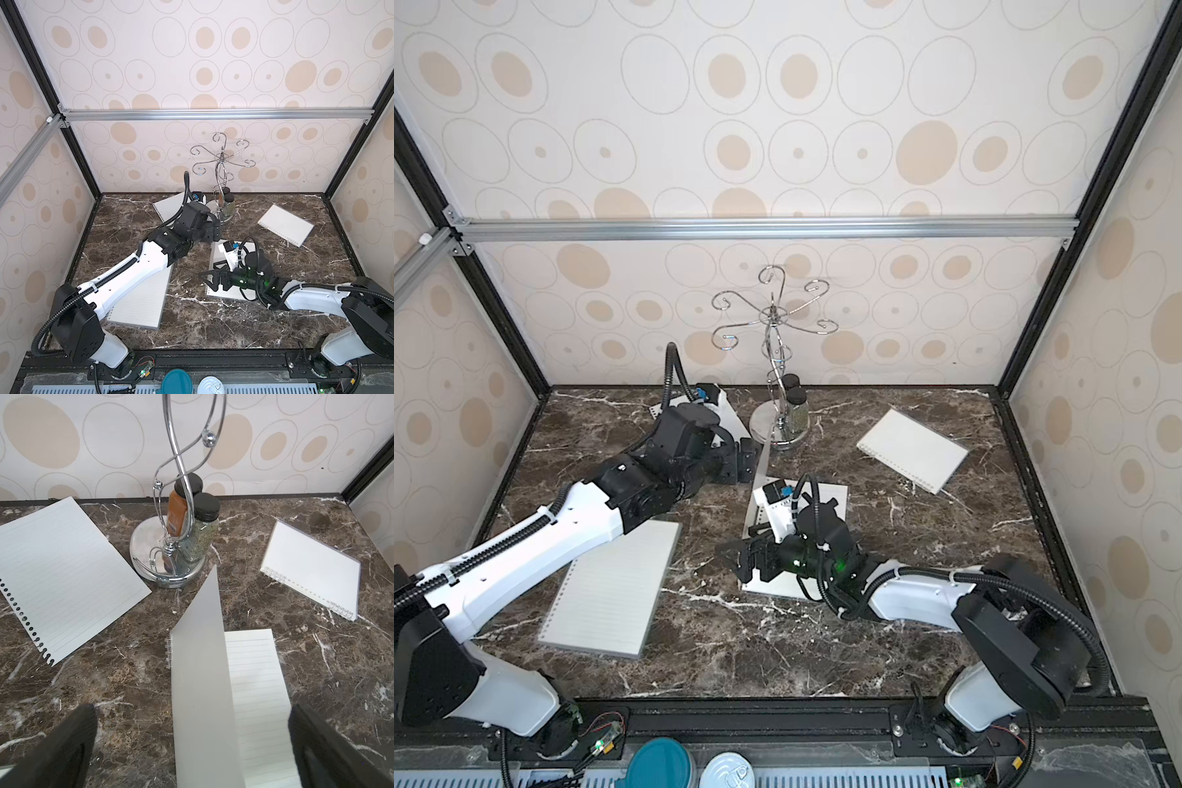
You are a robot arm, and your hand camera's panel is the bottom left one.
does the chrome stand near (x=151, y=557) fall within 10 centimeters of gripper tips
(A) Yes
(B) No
(B)
